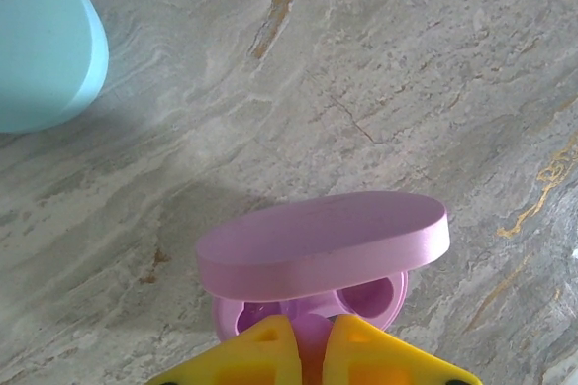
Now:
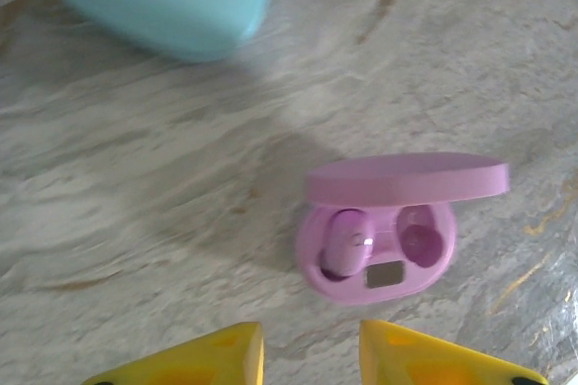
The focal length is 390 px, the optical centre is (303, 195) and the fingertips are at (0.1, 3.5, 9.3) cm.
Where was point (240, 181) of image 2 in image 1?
[142, 247]
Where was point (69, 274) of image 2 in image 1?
out of view
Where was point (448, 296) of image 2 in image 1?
[416, 321]
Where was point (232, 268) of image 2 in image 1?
[154, 342]
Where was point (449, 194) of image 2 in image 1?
[369, 273]
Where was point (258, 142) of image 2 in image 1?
[154, 199]
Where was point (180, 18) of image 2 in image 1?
out of view
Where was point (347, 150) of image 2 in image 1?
[266, 188]
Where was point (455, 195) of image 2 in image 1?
[377, 273]
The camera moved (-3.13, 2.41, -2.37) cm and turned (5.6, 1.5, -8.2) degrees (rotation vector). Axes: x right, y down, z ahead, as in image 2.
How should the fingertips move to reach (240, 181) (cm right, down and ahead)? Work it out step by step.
Same point in image 1: (142, 247)
Lens distortion: small
Without the rotation = (142, 247) rotated by (-5.6, -1.5, 8.2) degrees = (119, 262)
Parallax in x = 119 − 240 = -121 px
Pixels from centre = 119 − 303 = -184 px
Depth = (focal length × move right − pixels from centre × move ahead) / parallax = (390 × (-3.13) − (-184) × (-2.37)) / (-121) = (-1220.7 − 436.08) / (-121) = -1656.78 / (-121) = 13.7 cm
Right of the camera = (x − centre x) × depth / focal length = (240 − 303) × 13.7 / 390 = -2.2 cm
Down from the camera = (y − centre y) × depth / focal length = (181 − 195) × 13.7 / 390 = -0.5 cm
From the fingertips = (right, down, depth) − fingertips = (-2.2, -0.5, 13.7) − (0.1, 3.5, 9.3) = (-2.3, -4.0, 4.4) cm
Is that point where the fingertips would close? no
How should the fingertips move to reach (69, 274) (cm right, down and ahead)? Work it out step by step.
Same point in image 1: out of view, so can't triangulate
Depth ≈ 12.4 cm
Right of the camera = (x − centre x) × depth / focal length = (69 − 303) × 12.4 / 390 = -7.4 cm
Down from the camera = (y − centre y) × depth / focal length = (274 − 195) × 12.4 / 390 = 2.5 cm
From the fingertips = (right, down, depth) − fingertips = (-7.4, 2.5, 12.4) − (0.1, 3.5, 9.3) = (-7.5, -1.0, 3.1) cm
Is that point where the fingertips would close? no
